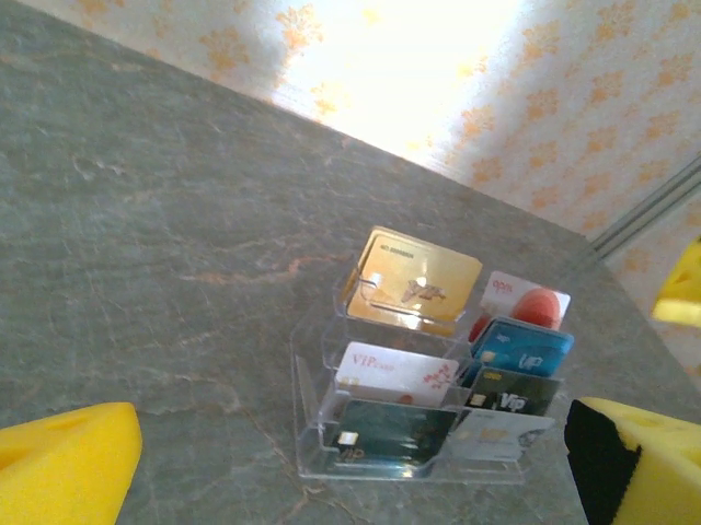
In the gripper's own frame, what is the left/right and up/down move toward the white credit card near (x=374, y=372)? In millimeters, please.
14 mm right, then 104 mm down

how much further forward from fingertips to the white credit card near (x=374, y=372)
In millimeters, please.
141 mm

